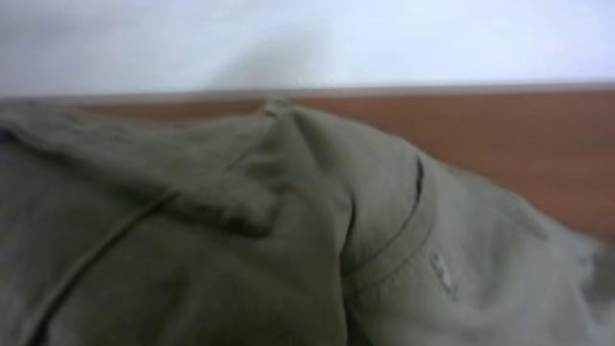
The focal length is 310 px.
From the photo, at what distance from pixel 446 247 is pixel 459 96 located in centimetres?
19.0

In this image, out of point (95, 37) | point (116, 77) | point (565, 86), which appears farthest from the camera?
point (116, 77)

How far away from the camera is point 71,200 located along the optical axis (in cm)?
28.3

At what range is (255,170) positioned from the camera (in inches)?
10.59

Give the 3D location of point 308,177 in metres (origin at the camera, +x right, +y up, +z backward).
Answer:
(0.003, -0.005, -0.257)

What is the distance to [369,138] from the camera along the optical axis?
269 mm

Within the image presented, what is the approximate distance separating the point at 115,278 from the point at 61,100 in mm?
479

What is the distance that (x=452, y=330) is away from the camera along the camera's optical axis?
203 mm

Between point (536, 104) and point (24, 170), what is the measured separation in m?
0.517

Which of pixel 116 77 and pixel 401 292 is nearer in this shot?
pixel 401 292

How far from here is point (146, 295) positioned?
22.8 centimetres

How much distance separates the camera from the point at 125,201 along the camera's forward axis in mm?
276

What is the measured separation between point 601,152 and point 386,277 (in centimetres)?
23.0

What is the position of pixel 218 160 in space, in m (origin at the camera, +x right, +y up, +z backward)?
(-0.079, 0.011, -0.285)

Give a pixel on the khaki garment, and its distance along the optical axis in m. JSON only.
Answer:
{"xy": [289, 221], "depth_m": 0.241}

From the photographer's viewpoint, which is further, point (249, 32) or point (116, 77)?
point (116, 77)

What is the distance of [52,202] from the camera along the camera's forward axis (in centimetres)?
28.4

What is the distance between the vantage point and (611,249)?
21.9 centimetres
